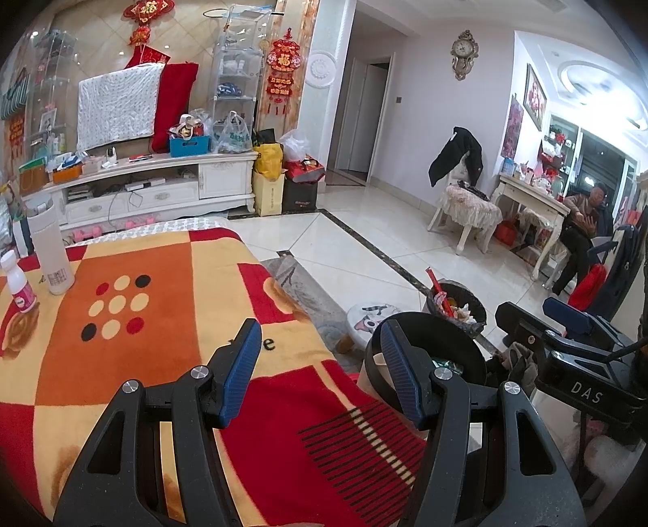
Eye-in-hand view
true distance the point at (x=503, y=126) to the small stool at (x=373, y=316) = 2.35 m
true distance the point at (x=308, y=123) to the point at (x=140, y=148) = 1.49 m
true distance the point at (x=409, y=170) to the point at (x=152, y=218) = 2.82 m
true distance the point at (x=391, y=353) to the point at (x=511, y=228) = 3.40 m
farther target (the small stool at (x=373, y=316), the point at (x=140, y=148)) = The point at (x=140, y=148)
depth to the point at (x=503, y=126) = 1.66 m
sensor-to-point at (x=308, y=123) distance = 2.04 m
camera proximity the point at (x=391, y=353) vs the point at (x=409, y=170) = The point at (x=391, y=353)
